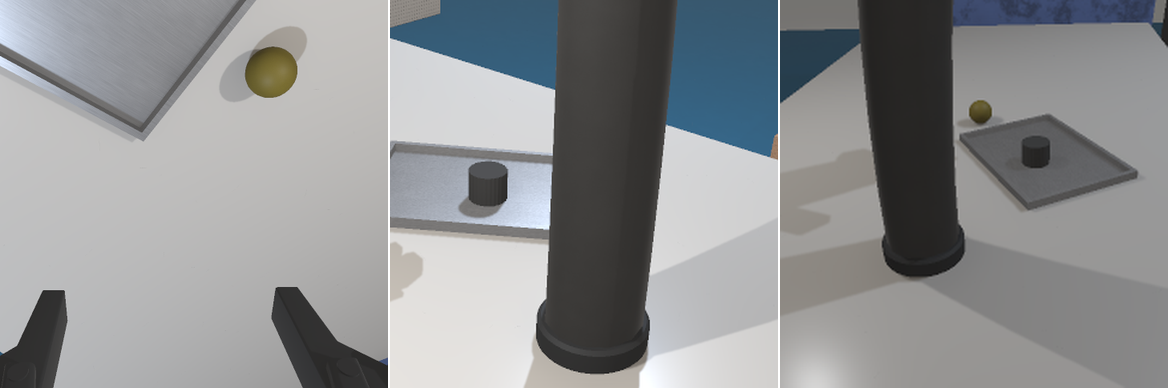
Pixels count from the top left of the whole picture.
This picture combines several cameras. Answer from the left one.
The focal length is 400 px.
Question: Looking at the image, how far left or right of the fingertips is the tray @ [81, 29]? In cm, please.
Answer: 4.8 centimetres left

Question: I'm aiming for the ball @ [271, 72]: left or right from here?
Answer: right

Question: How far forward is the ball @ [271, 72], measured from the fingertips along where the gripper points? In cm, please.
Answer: 20.9 centimetres

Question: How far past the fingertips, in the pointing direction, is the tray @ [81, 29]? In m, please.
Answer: 0.207 metres

